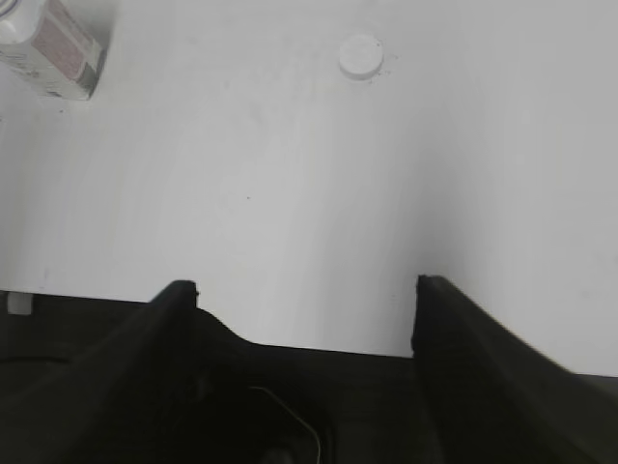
The cap has a width of 4 centimetres.
The range from the camera to the bottle is 37 centimetres.
A straight line from the cap at pixel [360, 54] to the bottle at pixel [53, 46] would be 25 centimetres long.
